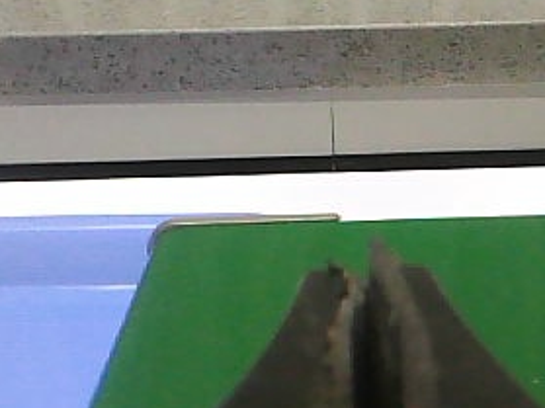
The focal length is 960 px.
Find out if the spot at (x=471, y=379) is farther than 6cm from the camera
yes
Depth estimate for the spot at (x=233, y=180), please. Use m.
The depth is 0.600m.
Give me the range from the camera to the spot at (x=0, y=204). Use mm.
593mm, roughly.
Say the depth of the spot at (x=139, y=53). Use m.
The spot at (x=139, y=53) sits about 0.573m away.
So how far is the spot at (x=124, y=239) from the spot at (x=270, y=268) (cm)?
The distance is about 13.8cm.
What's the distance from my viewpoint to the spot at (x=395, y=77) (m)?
Estimated at 0.564m.
